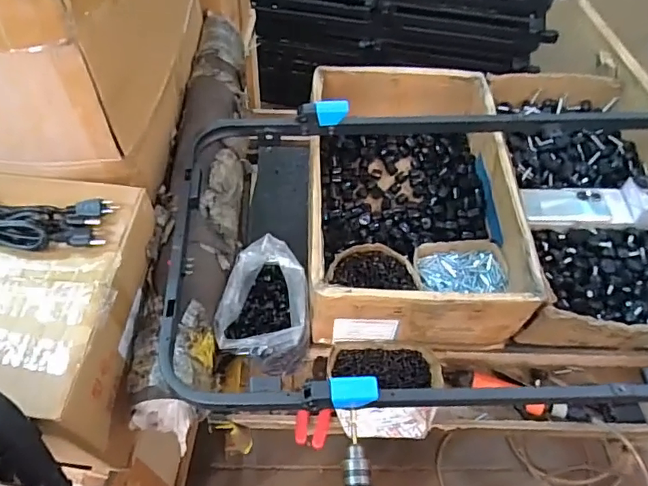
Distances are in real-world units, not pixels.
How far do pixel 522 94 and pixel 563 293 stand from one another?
1.576ft

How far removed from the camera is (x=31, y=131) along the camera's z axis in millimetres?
670

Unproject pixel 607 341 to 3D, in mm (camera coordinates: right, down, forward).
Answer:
(449, 156, 841)

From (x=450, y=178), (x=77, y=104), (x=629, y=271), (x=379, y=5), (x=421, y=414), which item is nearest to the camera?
(x=77, y=104)

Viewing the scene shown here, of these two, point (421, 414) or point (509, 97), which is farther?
point (509, 97)

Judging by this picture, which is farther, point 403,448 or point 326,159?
point 403,448

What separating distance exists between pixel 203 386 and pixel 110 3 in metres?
0.515

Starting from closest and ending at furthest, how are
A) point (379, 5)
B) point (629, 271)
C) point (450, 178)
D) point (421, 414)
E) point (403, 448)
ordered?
1. point (421, 414)
2. point (629, 271)
3. point (450, 178)
4. point (403, 448)
5. point (379, 5)

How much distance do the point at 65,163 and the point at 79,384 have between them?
33.2 centimetres

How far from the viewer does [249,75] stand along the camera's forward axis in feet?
5.148

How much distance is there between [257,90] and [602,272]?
3.665 ft

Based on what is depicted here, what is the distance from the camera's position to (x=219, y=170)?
84.8 cm

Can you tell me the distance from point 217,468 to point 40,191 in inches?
37.21

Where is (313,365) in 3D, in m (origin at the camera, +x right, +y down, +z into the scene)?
(-0.020, 0.214, 0.893)

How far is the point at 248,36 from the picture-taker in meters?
1.450

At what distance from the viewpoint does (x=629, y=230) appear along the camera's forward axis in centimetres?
100.0

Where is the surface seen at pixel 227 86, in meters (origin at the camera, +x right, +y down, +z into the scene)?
(-0.189, -0.305, 0.991)

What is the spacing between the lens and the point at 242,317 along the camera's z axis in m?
0.848

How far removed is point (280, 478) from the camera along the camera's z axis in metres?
1.385

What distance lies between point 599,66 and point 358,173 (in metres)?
0.617

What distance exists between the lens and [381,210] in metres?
1.050

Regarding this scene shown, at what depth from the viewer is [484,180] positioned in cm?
102.2
